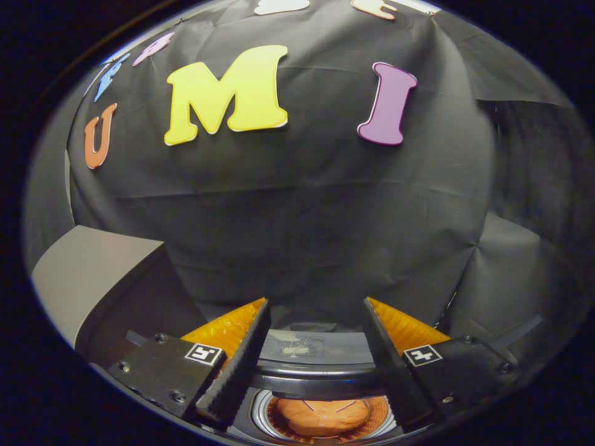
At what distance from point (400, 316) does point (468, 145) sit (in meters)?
0.538

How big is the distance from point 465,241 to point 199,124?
32.57 inches

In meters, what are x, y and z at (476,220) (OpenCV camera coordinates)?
(0.489, -0.010, 0.381)

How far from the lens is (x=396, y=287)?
605 millimetres

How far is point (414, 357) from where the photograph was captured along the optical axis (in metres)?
0.055

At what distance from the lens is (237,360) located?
67 millimetres

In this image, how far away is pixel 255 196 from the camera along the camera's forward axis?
528 millimetres

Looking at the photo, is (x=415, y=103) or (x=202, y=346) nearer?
(x=202, y=346)

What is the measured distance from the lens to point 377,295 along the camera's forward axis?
65.6 centimetres

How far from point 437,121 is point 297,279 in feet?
2.386

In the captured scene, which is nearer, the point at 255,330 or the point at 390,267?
the point at 255,330

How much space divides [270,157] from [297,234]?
263 mm

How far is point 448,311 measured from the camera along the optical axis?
1.515 feet

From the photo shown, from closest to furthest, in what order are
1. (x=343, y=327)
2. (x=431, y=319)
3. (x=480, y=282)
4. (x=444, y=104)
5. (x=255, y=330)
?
(x=255, y=330) → (x=444, y=104) → (x=480, y=282) → (x=431, y=319) → (x=343, y=327)

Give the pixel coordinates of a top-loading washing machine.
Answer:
(315, 365)

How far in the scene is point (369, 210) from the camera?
0.541 m

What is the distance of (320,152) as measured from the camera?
1.522 feet

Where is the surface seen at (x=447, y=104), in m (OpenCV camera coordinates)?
(0.383, -0.371, 0.315)
